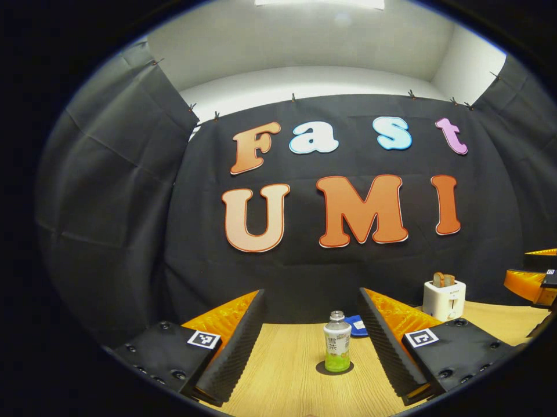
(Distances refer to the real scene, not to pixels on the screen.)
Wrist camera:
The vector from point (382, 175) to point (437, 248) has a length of 42 centimeters.
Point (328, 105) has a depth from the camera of 98 centimeters.
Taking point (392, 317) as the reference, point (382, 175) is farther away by 59 centimeters.
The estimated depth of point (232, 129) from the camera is 112 centimeters.
